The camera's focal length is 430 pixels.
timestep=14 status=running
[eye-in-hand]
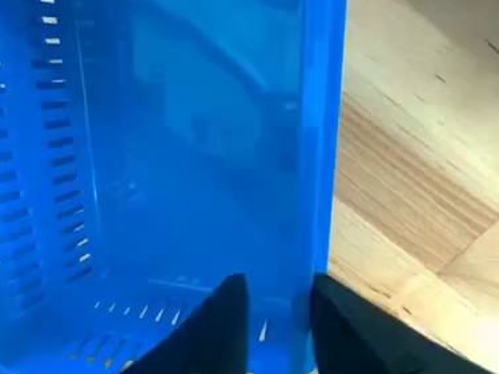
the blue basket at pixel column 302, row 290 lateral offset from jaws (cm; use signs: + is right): 0.5
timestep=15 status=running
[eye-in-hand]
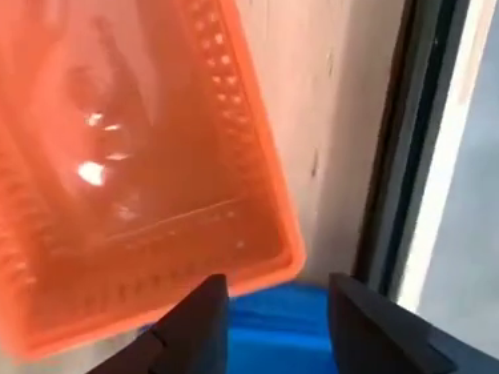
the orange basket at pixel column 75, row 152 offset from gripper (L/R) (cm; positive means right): -8.7
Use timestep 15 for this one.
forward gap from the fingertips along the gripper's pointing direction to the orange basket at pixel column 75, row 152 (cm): 10.2
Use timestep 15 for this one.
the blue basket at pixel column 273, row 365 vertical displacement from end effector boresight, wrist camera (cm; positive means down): 11.8
